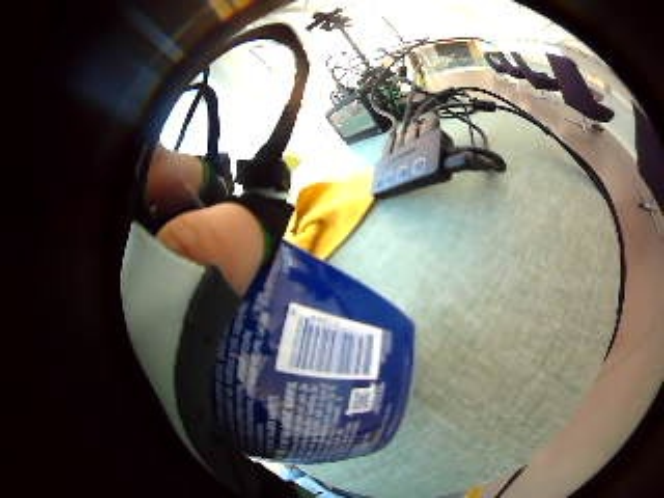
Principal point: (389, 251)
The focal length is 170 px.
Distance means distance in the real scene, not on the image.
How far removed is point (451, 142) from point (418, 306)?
0.128 meters

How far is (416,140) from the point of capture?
0.127m

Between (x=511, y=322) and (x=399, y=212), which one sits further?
(x=399, y=212)

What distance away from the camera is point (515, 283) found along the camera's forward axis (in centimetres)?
8.9

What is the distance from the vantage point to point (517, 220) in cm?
10.4

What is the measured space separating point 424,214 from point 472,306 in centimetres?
8.8

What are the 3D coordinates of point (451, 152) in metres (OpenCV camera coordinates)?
(0.044, -0.070, 0.103)

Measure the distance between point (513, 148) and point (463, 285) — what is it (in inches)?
6.68

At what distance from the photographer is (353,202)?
0.187m

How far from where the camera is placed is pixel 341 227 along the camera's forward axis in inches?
7.19

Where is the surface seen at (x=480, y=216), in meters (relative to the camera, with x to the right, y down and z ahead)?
(0.072, -0.027, 0.121)

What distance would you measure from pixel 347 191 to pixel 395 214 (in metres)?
0.095

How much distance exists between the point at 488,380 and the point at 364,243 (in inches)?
6.02

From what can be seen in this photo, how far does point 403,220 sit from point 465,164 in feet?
0.254

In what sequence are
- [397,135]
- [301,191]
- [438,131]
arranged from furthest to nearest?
1. [301,191]
2. [397,135]
3. [438,131]

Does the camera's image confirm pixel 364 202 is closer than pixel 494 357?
No

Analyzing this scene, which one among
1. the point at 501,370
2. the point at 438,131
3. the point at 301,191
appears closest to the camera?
the point at 501,370

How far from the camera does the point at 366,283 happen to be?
14.2 centimetres

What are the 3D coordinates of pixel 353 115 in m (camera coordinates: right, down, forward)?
(-0.077, -0.294, 0.285)

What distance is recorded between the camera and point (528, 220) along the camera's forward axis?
0.100 meters

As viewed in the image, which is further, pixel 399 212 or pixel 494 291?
pixel 399 212

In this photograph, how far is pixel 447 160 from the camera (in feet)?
0.340

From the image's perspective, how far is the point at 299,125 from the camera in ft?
3.113
